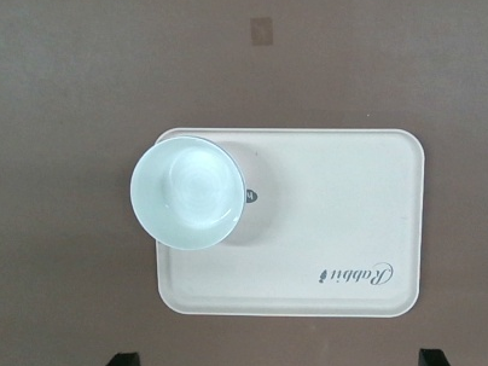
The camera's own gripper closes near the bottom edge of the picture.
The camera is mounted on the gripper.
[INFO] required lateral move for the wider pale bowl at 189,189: left
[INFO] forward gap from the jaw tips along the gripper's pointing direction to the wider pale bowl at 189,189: 36.5 centimeters
